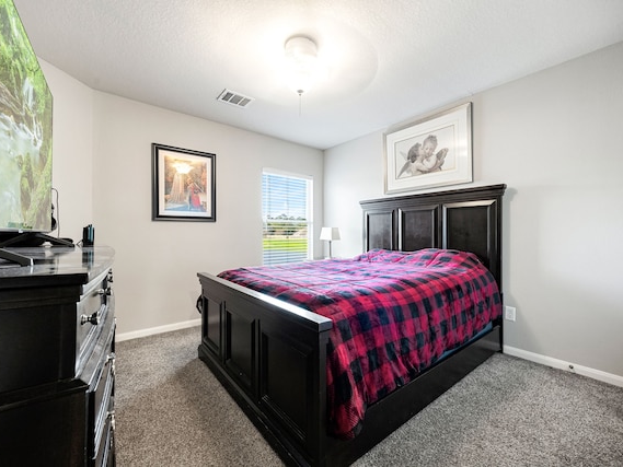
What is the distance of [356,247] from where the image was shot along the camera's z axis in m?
4.22

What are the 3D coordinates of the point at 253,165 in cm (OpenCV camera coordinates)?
(-81, -95, 395)

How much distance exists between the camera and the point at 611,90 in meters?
2.13

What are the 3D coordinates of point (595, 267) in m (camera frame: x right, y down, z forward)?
(2.25, 0.27, 2.19)

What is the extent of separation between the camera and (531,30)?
1988 mm

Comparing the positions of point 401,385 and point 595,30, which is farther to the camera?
point 595,30

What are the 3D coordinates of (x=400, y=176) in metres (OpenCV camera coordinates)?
(1.14, -0.73, 3.58)

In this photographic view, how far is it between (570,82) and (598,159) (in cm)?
70

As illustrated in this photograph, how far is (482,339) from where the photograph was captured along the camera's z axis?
2.36m

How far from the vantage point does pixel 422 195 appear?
322cm

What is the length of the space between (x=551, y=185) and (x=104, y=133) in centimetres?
428

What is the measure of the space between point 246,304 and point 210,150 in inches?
98.5

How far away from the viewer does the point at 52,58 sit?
7.69 ft

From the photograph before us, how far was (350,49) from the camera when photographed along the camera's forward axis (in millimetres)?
2190

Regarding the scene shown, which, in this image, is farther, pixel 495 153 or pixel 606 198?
pixel 495 153

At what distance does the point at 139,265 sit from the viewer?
3086 millimetres

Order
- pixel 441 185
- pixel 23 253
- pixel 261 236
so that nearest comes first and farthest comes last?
pixel 23 253 → pixel 441 185 → pixel 261 236

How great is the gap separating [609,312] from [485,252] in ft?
3.09

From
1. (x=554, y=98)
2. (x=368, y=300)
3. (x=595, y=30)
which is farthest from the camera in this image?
(x=554, y=98)

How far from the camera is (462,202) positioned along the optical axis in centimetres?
289

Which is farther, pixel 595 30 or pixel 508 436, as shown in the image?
pixel 595 30

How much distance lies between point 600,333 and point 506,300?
0.65m

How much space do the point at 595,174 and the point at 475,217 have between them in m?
0.91
